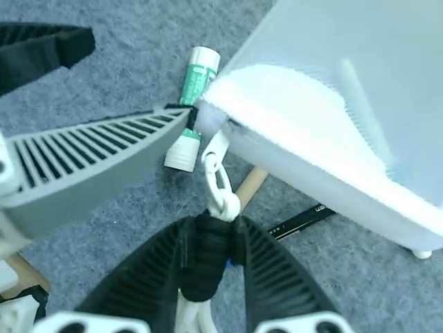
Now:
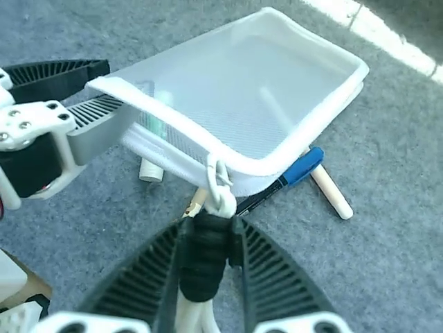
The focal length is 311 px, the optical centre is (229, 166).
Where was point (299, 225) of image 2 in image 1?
[357, 253]
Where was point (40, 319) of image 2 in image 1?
[36, 320]
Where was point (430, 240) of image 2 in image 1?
out of view
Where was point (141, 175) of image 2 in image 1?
[167, 164]
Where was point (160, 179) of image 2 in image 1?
[191, 171]
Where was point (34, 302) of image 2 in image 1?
[30, 296]
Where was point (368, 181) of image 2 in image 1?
out of view
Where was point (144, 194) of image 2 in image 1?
[168, 185]
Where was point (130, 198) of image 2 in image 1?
[150, 187]
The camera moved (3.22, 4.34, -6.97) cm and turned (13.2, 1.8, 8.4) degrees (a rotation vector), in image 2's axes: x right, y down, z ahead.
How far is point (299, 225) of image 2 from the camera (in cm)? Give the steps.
Match in image 1: (357, 253)
Lens distortion: small
Corrected for the turn = (357, 253) rotated by (-13.2, -1.8, -8.4) degrees = (374, 314)
Disparity in y = 314 - 225 = 89 px
Pixels from centre = 314 - 166 = 148 px
Depth = (focal length * move down - pixels from centre * move ahead) / disparity = (311 * 4.34 - 148 * (-6.97)) / 89 = (1349.74 - (-1031.56)) / 89 = 2381.3 / 89 = 26.8 cm
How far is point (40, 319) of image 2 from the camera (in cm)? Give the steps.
Match in image 1: (36, 320)
Lens distortion: small
Corrected for the turn = (36, 320) rotated by (-13.2, -1.8, -8.4) degrees = (22, 463)
Disparity in y = 463 - 319 = 144 px
Pixels from centre = 463 - 166 = 297 px
Depth = (focal length * move down - pixels from centre * move ahead) / disparity = (311 * 4.34 - 297 * (-6.97)) / 144 = (1349.74 - (-2070.09)) / 144 = 3419.83 / 144 = 23.7 cm
